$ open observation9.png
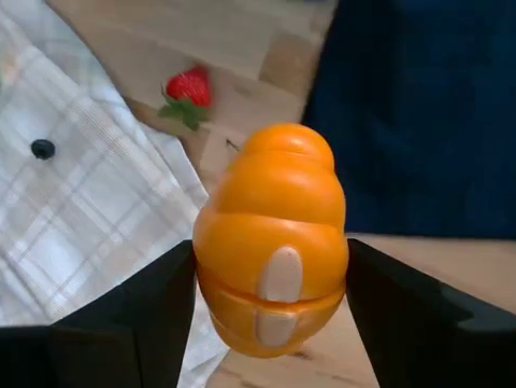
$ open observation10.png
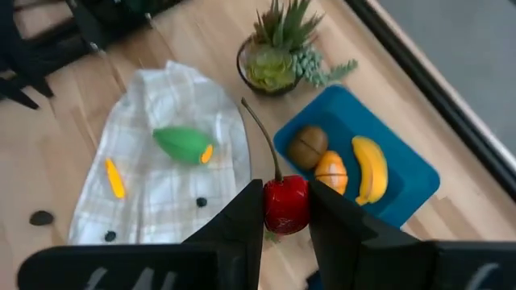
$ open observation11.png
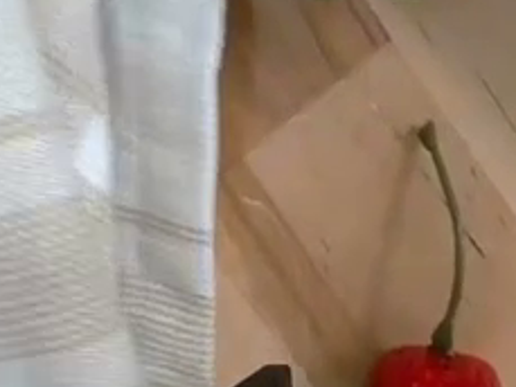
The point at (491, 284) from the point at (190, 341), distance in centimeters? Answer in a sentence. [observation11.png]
The straight-line distance between the point at (491, 284) and the point at (190, 341) is 4.9 cm.
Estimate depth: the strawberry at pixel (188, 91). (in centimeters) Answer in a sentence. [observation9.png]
From the lens, the strawberry at pixel (188, 91) is about 22.6 cm away.
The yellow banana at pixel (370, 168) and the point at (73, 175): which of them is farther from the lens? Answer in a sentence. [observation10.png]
Of the two, the yellow banana at pixel (370, 168) and the point at (73, 175), the farther is the point at (73, 175).
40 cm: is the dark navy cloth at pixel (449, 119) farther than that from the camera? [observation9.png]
no
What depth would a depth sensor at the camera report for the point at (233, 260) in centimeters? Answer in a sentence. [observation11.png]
Looking through the camera, the point at (233, 260) is about 12.2 cm away.
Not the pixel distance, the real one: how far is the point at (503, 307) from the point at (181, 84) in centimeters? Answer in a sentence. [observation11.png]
From the point at (503, 307) to the point at (181, 84) it is 6.0 cm.
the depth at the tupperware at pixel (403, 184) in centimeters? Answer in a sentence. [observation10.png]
Seen from the camera, the tupperware at pixel (403, 184) lies at a depth of 37.9 cm.
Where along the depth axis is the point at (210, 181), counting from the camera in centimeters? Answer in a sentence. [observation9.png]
The point at (210, 181) is at a depth of 26.4 cm.
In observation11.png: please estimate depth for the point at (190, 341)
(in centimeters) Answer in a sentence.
The depth of the point at (190, 341) is 11.8 cm.
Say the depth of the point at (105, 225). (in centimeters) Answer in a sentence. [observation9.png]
Along the camera's viewing axis, the point at (105, 225) is 26.0 cm out.
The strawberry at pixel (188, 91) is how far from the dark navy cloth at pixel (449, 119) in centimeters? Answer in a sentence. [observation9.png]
The straight-line distance between the dark navy cloth at pixel (449, 119) and the strawberry at pixel (188, 91) is 17.4 cm.
